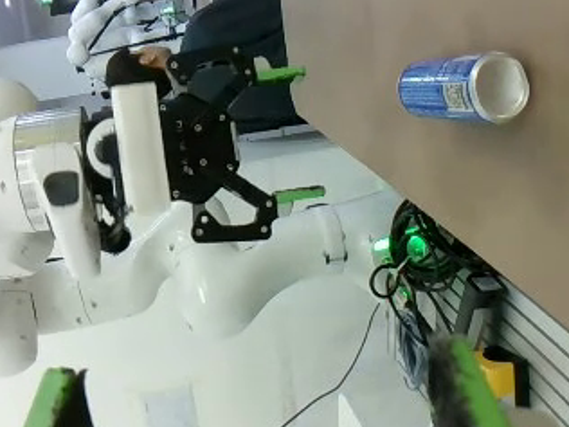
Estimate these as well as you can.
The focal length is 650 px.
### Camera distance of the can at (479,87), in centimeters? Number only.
46.4

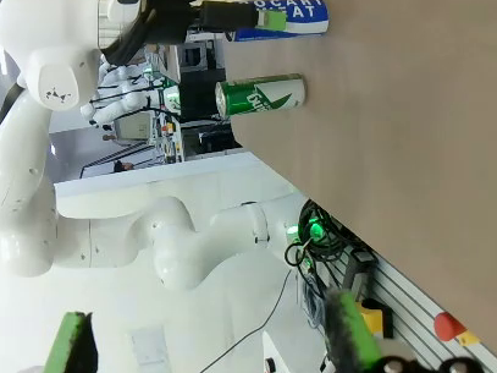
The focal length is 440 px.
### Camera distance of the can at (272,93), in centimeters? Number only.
64.2

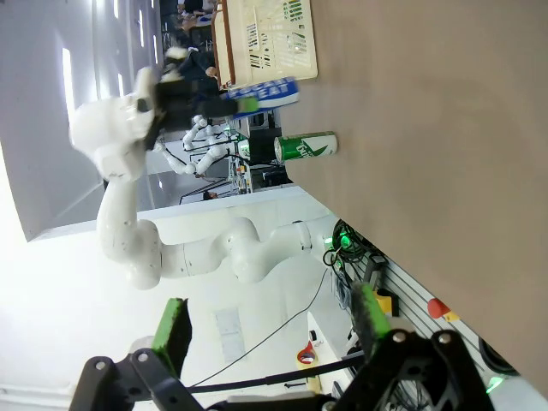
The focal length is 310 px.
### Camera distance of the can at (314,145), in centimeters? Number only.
64.2

